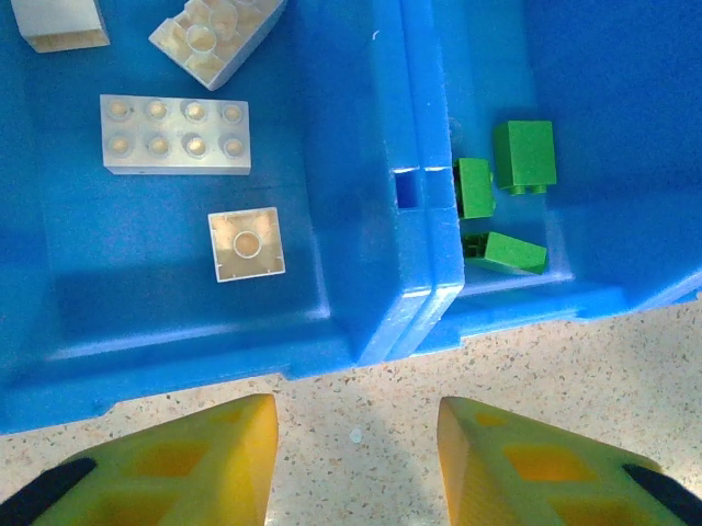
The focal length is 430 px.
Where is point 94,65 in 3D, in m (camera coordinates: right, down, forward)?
(-0.122, -0.094, 0.201)

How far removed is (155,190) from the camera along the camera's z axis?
0.686ft

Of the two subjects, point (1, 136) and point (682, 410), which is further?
point (682, 410)

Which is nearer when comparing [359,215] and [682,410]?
[359,215]

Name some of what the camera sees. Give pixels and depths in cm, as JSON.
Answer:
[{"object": "containers", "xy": [406, 285], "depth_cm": 12.8}]

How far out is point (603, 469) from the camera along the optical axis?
61 millimetres

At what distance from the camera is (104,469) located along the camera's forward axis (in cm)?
6.1

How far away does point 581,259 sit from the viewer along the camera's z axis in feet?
0.827

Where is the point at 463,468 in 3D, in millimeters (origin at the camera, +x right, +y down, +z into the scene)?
(20, 36, 74)

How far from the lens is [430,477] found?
255mm

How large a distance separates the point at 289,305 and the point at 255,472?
0.493ft

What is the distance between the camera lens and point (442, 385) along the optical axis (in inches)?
10.11

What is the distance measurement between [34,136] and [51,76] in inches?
1.15

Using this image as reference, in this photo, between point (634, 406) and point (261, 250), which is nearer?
point (261, 250)

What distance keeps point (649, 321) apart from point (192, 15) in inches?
13.58

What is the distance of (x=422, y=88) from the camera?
0.131 m

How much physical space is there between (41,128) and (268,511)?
0.222 meters

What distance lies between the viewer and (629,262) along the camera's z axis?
22.2 centimetres
